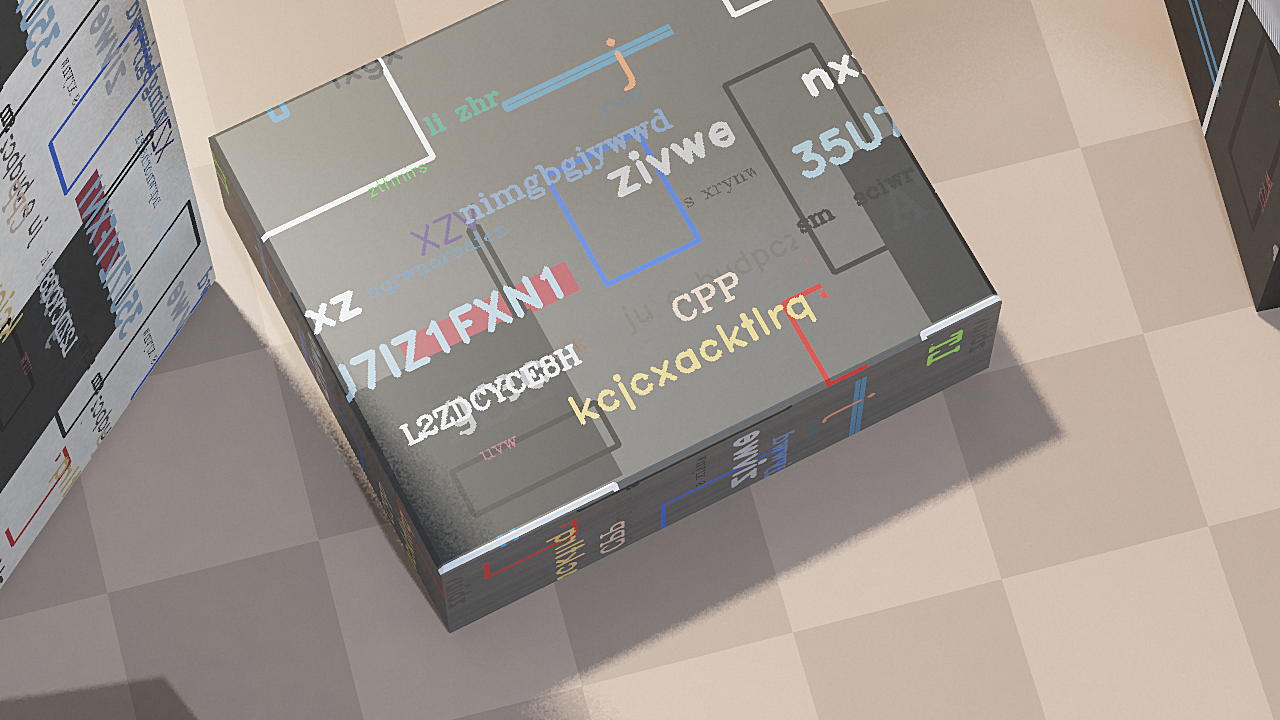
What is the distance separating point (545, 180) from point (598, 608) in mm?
59

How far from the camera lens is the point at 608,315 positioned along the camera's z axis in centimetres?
55.2

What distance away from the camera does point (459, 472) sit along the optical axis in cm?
54.3

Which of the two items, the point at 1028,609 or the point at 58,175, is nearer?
the point at 58,175

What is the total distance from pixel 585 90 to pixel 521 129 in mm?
11

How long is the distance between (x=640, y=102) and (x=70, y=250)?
0.285ft

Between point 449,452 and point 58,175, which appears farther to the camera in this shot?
point 449,452

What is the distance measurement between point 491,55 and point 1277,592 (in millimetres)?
131

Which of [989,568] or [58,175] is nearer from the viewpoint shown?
[58,175]

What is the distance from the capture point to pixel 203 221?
0.58 metres

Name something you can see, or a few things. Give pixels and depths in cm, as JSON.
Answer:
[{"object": "box", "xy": [599, 271], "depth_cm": 55.4}]

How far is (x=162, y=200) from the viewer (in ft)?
1.78

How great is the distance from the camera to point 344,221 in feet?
1.83

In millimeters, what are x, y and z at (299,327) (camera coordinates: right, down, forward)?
(-47, -4, 563)

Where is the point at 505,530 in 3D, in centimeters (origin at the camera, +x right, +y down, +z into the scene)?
(-1.8, 2.2, 54.0)

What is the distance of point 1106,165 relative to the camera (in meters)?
0.59

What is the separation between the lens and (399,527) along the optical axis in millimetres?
560

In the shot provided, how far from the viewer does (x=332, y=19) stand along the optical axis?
1.959 feet
